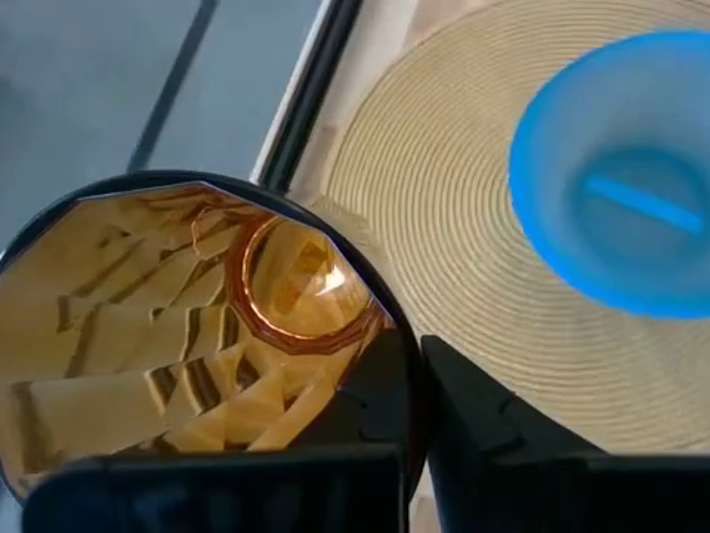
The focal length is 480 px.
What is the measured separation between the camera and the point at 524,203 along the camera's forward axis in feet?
0.91

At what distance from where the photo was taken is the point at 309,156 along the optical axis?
407mm

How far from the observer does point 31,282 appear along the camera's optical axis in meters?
0.12

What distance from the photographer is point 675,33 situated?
0.27 meters

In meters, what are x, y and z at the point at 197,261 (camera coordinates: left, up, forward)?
(0.045, 0.001, 0.140)

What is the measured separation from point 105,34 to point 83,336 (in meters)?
2.02

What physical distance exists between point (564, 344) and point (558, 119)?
14.6 cm

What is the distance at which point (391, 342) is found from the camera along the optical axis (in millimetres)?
99

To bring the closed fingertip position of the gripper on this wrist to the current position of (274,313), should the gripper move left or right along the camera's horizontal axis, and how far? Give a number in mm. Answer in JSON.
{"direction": "left", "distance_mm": 38}

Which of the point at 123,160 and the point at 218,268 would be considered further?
the point at 123,160

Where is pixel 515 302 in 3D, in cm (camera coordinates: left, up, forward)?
(-11.1, -2.5, 32.6)

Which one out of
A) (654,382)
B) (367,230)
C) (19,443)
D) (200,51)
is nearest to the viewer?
(19,443)

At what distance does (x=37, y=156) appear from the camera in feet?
5.67

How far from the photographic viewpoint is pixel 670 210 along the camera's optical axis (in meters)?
0.31

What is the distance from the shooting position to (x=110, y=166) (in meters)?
1.60

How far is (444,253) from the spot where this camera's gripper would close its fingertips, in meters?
0.25

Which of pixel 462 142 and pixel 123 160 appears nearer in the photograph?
pixel 462 142

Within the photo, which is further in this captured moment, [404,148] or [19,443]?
[404,148]

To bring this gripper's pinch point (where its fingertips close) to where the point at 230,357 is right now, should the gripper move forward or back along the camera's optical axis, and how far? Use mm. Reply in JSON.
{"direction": "forward", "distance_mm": 31}

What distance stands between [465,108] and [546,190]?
103mm

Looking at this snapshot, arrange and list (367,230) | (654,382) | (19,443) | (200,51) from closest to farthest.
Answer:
(19,443) → (654,382) → (367,230) → (200,51)

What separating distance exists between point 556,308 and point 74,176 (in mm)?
1742

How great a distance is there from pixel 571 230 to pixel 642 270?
0.05m

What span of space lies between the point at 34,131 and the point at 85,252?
2022 mm

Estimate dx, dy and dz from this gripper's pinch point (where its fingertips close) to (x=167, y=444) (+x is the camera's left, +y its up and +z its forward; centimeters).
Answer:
(6.3, -2.6, 1.6)

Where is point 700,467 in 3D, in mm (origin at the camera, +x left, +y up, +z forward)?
(-26, -15, 35)

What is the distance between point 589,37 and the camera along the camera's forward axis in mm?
352
